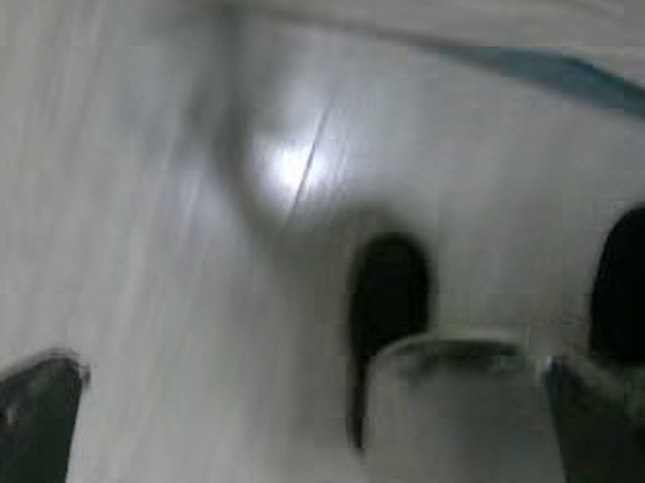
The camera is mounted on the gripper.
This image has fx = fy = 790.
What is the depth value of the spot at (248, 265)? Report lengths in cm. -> I'd say 63.3 cm.
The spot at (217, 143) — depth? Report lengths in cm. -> That's 61.7 cm.
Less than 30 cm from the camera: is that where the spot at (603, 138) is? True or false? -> false
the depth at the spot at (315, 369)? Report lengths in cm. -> Around 64.9 cm.
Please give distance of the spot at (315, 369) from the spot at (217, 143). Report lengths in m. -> Somewhere around 0.202 m.
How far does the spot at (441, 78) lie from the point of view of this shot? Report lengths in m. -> 0.623 m or so.
